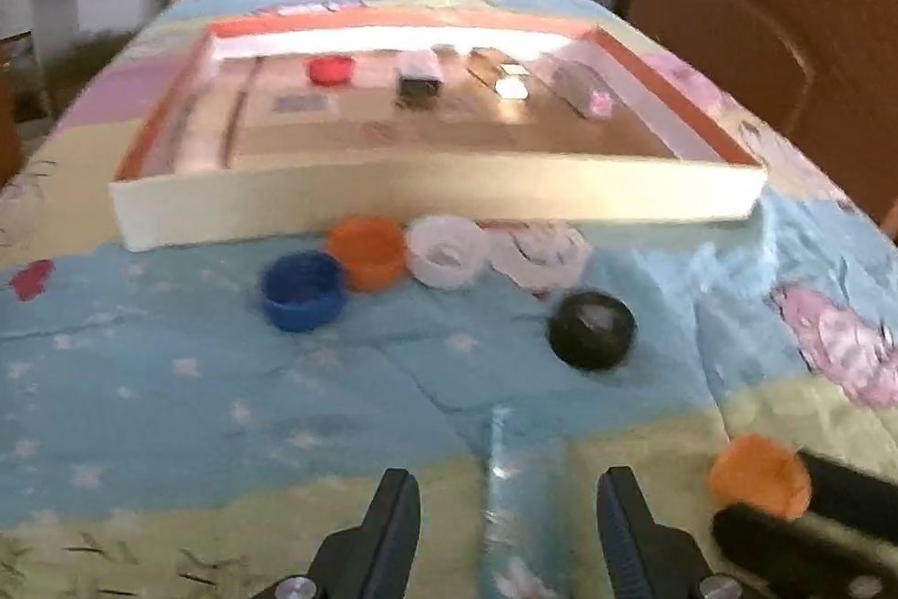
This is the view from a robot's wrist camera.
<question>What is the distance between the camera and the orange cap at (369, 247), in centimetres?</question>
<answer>Roughly 19.8 cm from the viewpoint.</answer>
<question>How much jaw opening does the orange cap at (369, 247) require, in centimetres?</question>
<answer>My estimate is 2.8 cm.</answer>
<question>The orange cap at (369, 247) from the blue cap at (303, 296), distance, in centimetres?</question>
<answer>Best guess: 3.1 cm.</answer>
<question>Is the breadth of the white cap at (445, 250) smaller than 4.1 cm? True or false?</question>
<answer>true</answer>
